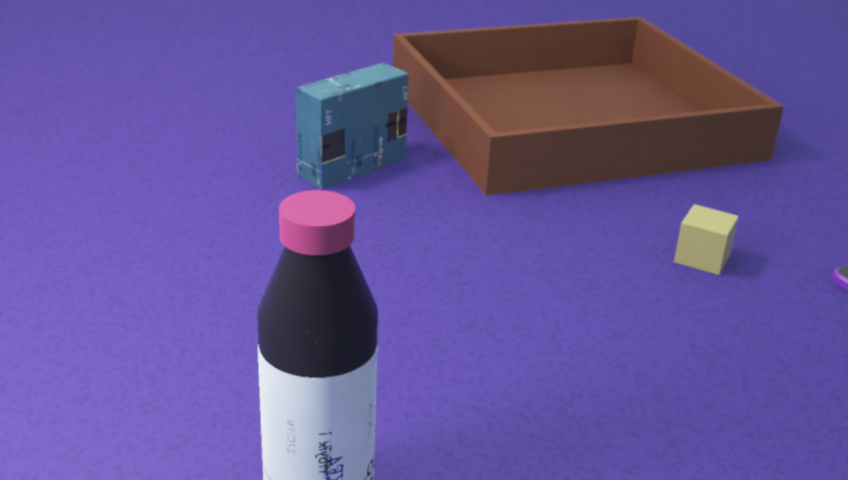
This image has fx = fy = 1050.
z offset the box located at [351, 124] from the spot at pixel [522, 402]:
20.3 centimeters.
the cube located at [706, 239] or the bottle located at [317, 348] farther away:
The cube.
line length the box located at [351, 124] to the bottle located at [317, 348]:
38.0 centimeters.
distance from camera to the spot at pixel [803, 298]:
68.2 centimeters.
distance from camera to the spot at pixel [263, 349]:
43.7 centimeters.
